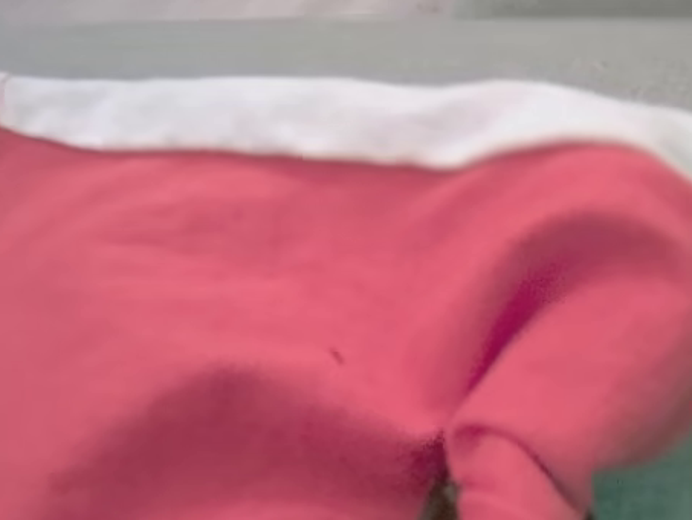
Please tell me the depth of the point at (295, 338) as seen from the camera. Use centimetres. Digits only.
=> 11.0
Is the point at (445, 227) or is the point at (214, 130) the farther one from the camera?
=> point at (214, 130)
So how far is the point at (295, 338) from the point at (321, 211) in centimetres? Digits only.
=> 2.3
